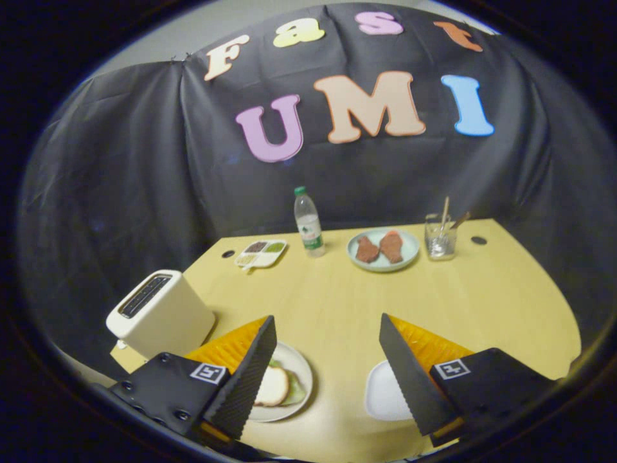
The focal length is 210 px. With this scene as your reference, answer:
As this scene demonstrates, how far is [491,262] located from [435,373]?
56.0cm

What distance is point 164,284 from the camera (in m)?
0.348

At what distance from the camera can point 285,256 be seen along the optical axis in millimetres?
668

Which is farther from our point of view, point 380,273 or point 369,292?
point 380,273

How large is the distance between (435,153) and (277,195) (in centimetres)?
63.7

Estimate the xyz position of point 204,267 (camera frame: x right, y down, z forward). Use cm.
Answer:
(-38.8, 14.7, 70.0)

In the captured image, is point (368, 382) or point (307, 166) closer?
point (368, 382)

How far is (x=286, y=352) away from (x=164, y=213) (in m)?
0.879

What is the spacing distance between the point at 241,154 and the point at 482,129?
955 millimetres

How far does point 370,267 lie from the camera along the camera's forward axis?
50.0 cm

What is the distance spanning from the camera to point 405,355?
0.272 ft

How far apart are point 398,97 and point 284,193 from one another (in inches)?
24.11

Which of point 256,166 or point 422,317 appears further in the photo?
point 256,166

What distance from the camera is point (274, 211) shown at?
90.3 cm

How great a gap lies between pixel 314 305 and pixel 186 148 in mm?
980

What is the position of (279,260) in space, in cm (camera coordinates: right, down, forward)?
(-9.3, 10.4, 64.9)

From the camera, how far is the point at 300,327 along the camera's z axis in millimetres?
379

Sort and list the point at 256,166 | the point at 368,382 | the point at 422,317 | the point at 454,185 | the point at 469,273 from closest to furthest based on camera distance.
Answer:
the point at 368,382, the point at 422,317, the point at 469,273, the point at 454,185, the point at 256,166

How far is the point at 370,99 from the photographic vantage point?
553 mm

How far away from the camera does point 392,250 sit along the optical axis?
1.831 feet

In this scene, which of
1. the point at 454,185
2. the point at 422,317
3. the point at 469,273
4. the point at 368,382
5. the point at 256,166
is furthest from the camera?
the point at 256,166

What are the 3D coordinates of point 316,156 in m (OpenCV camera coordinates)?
(0.024, -0.314, 0.727)

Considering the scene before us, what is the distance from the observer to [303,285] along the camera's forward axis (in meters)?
0.510
